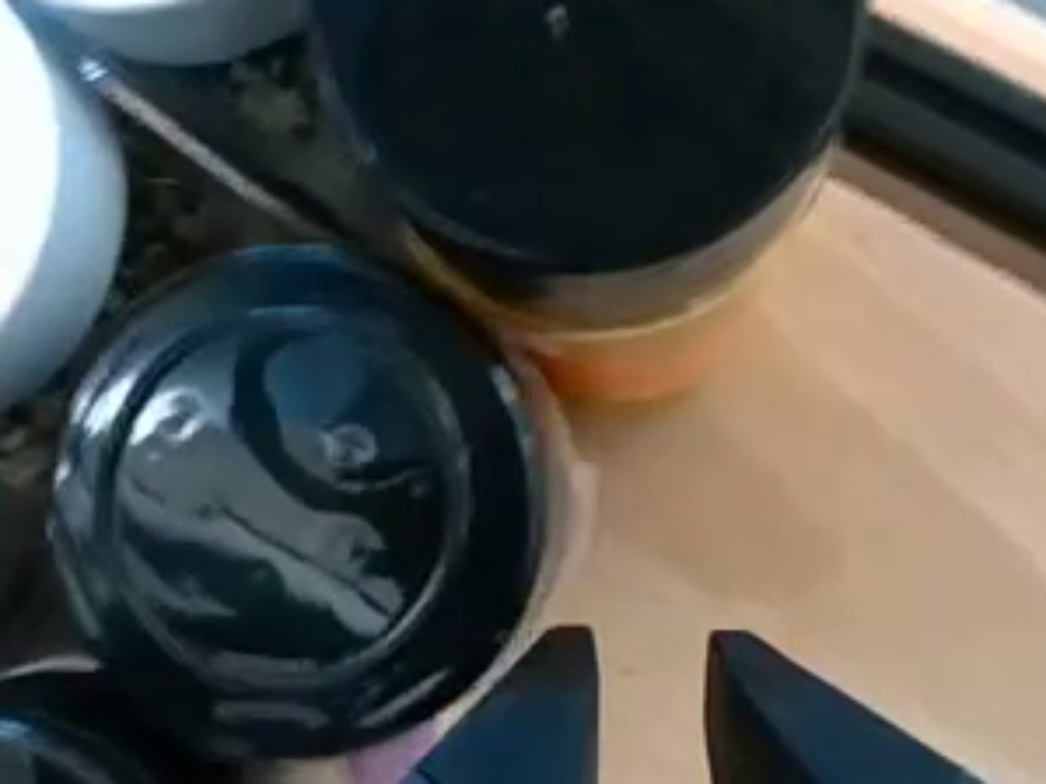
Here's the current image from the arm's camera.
Operator: Would the black lid located at [309, 530] go between two walls 6.7 cm apart? Return a boolean.
Robot: True
